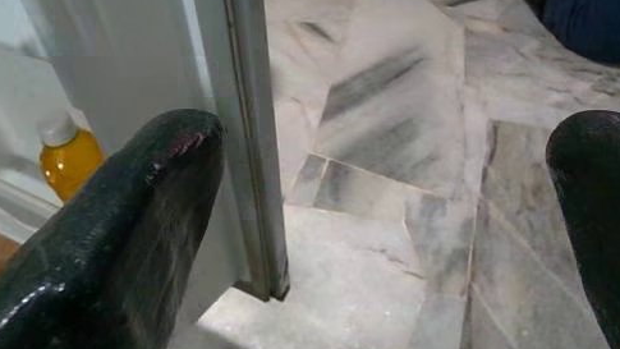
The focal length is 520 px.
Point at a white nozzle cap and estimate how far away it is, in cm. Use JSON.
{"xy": [58, 129], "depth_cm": 39.9}
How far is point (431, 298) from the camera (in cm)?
86.1
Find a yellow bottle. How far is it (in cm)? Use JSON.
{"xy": [69, 156], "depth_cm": 41.3}
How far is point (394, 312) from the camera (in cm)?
84.0
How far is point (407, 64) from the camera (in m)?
1.26
